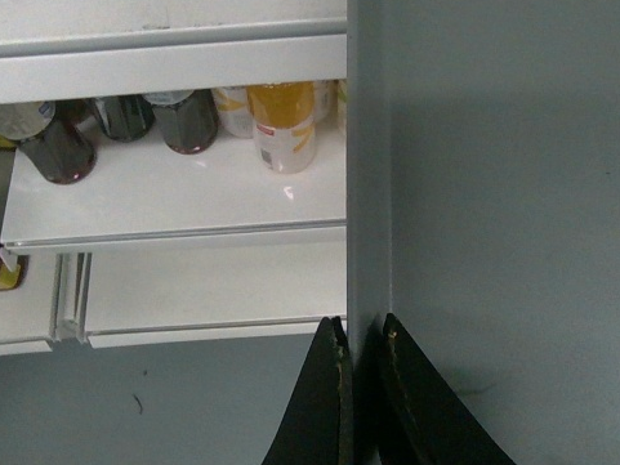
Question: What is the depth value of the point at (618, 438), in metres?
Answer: Depth: 0.100 m.

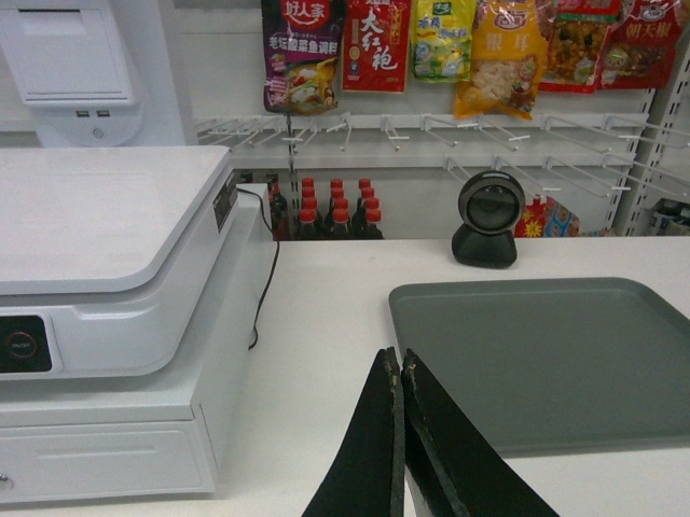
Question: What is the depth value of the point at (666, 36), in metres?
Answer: Depth: 0.943 m.

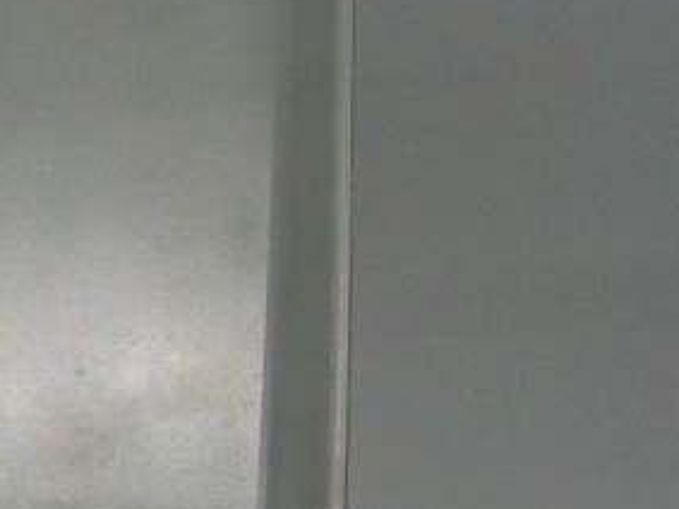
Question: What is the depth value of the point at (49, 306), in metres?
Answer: Depth: 0.114 m.

